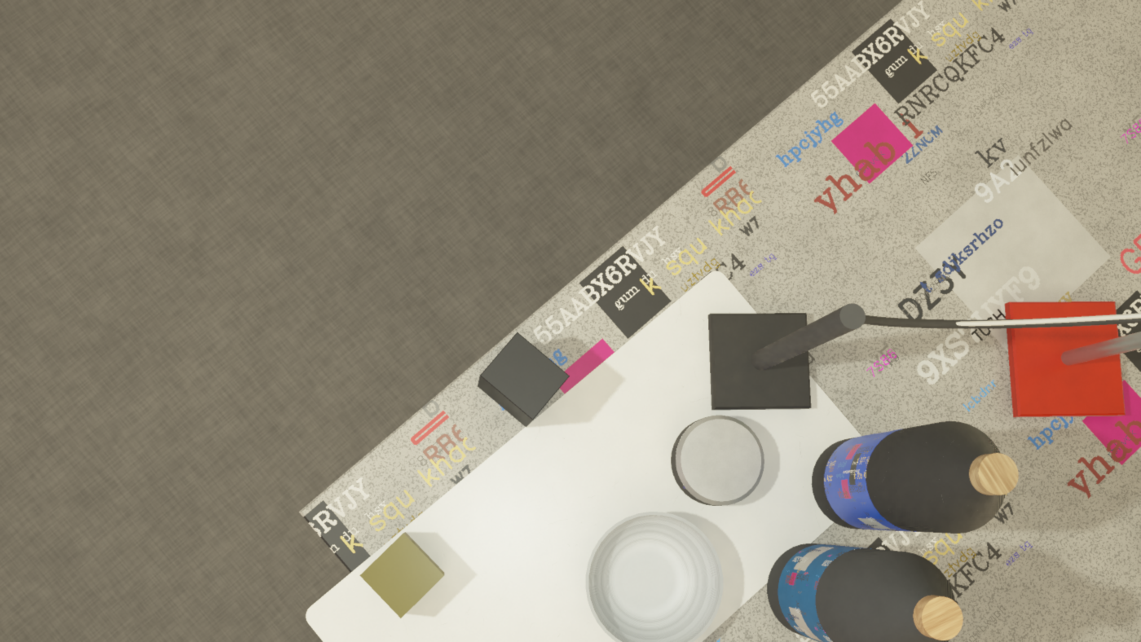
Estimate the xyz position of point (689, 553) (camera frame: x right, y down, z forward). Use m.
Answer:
(0.113, 0.220, 1.133)

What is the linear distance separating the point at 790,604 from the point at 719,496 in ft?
0.386

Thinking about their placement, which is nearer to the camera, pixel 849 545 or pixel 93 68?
pixel 849 545

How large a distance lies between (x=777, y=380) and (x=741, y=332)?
0.188 feet

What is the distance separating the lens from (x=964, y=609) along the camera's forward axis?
45.84 inches

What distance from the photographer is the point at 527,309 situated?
1.840 meters

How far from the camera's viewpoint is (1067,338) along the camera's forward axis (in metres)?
1.201

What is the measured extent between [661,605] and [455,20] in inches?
43.44

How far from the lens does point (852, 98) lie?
1.236 m

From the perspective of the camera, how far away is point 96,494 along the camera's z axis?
173.5cm

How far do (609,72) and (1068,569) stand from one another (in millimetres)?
1062

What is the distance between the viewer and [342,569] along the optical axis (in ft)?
5.751

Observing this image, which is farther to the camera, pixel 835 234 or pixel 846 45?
pixel 846 45

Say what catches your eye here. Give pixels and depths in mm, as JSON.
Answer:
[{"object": "bowl", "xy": [654, 580], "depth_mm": 1134}]

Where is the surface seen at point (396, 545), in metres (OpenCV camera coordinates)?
(-0.155, 0.200, 1.068)

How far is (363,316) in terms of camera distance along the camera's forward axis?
1.813m

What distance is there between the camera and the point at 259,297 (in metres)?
1.802

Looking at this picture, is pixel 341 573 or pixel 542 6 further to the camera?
pixel 542 6
